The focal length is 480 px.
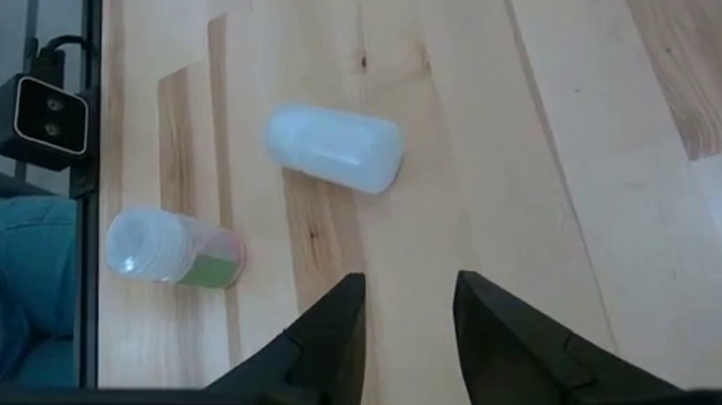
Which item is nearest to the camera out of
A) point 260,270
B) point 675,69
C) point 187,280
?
point 675,69

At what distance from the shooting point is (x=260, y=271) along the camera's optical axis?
0.812 ft

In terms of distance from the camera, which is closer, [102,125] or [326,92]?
[326,92]

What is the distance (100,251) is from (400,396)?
0.215 meters

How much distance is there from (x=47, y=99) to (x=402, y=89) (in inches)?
8.92

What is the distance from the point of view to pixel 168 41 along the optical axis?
32.4 centimetres

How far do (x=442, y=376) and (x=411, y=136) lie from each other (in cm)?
11.0

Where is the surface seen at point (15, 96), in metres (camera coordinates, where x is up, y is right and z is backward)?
(0.063, -0.206, -0.286)

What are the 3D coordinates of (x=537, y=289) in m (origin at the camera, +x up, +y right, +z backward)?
(-0.035, 0.070, -0.189)

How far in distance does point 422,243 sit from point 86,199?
23.7cm

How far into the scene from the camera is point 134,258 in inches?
8.07

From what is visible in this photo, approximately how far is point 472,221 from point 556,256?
3.7cm

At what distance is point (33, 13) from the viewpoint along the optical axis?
207.8 cm

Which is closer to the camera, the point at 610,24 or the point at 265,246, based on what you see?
the point at 610,24

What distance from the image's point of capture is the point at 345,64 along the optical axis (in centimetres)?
25.7

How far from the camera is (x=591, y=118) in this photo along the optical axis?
19.7cm

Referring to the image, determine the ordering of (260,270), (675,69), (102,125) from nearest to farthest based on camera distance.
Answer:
(675,69), (260,270), (102,125)

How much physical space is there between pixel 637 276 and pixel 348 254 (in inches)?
4.77

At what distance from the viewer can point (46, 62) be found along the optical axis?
32.3 cm

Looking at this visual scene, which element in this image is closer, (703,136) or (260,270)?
(703,136)

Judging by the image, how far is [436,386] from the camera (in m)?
0.196

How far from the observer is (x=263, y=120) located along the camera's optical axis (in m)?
0.272

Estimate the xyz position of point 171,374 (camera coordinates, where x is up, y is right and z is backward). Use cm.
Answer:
(-9.3, -10.2, -25.6)
